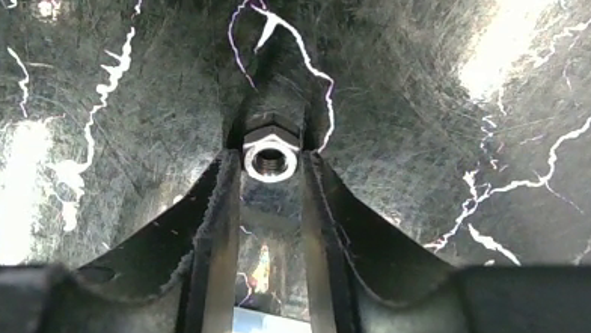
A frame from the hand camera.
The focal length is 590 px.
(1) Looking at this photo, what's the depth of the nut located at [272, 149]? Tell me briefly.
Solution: About 14.7cm from the camera.
